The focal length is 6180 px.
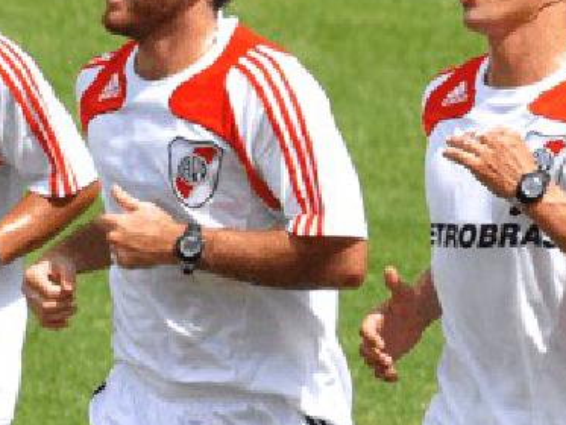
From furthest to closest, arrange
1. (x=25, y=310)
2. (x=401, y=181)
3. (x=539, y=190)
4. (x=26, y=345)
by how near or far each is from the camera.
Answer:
1. (x=401, y=181)
2. (x=26, y=345)
3. (x=25, y=310)
4. (x=539, y=190)

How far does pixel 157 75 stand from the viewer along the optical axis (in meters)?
19.3

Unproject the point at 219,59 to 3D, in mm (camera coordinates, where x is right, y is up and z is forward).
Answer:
(-198, 474, 19216)

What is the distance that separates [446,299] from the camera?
1855 centimetres

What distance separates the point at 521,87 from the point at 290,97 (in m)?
0.80

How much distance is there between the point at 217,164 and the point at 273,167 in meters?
0.24

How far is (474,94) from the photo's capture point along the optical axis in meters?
18.7

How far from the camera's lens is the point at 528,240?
18.1 metres

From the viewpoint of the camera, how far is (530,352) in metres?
18.2

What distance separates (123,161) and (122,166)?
0.07 ft

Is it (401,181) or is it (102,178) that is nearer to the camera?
(102,178)

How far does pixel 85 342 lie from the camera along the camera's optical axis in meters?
34.0

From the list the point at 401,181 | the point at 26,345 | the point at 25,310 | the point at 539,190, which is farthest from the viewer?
the point at 401,181

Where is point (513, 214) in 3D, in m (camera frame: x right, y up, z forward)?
(0.68, -0.01, 18.15)

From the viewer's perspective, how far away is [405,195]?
133ft

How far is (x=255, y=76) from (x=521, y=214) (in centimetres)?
123

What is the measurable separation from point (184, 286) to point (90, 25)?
2818 centimetres

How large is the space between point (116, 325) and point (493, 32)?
210cm

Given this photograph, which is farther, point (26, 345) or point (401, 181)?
point (401, 181)

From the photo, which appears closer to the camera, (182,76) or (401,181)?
(182,76)

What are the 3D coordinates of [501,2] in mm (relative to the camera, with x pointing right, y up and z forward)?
(646, 621, 18272)

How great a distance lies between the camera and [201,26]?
19.3 m

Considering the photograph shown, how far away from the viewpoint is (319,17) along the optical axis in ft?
159
